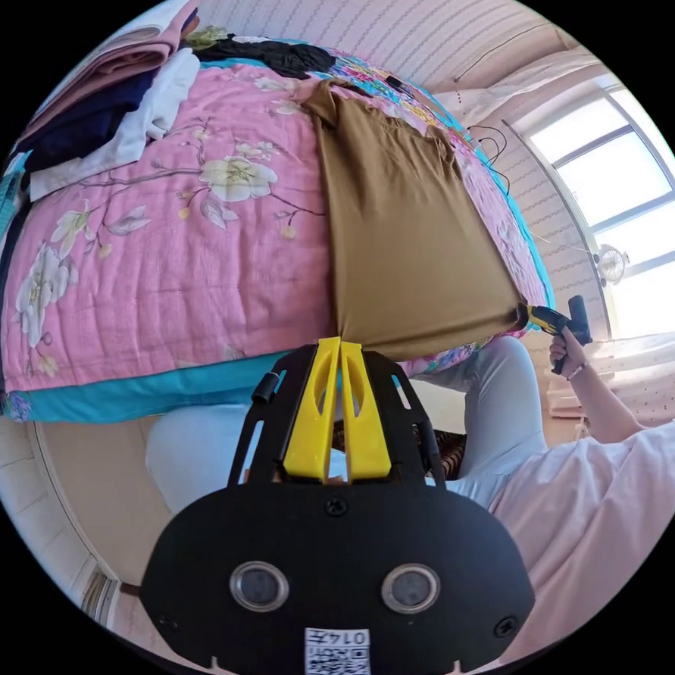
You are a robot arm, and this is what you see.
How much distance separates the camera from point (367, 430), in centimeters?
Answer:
About 7.2 cm from the camera.
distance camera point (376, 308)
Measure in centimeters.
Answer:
Its depth is about 25.4 cm.
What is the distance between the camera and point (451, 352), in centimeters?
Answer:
About 40.2 cm.
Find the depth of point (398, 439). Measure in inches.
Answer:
The depth is 2.7 in.
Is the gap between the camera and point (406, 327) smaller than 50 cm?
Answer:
Yes
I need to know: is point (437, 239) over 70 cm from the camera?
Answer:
No
